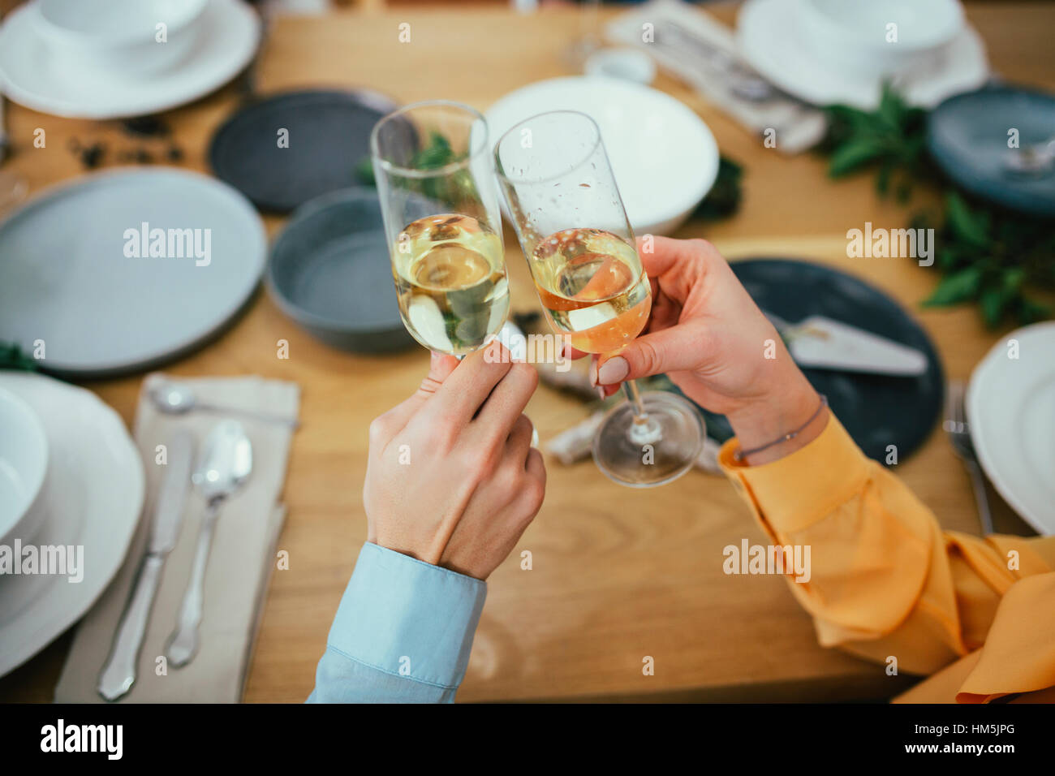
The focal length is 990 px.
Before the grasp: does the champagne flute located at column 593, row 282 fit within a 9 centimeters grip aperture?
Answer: yes
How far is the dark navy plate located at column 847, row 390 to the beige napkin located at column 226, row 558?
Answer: 48.8 centimeters or so.
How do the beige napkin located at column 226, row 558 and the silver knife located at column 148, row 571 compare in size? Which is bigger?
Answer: Looks like the beige napkin.
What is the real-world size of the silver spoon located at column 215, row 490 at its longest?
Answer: I make the silver spoon located at column 215, row 490 about 18.5 centimeters.
